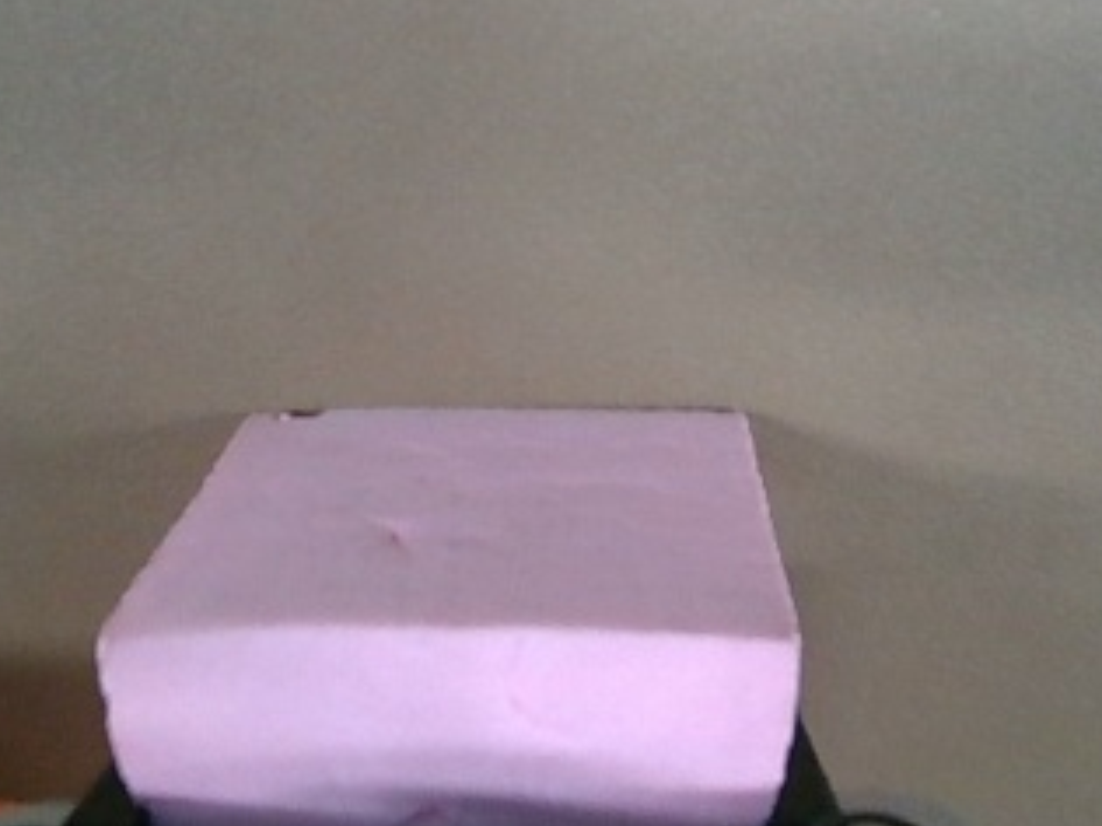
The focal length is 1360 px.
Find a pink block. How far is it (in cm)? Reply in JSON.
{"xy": [456, 673], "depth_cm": 11.1}
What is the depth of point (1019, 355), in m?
0.170
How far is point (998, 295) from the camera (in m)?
0.168
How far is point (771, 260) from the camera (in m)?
0.167
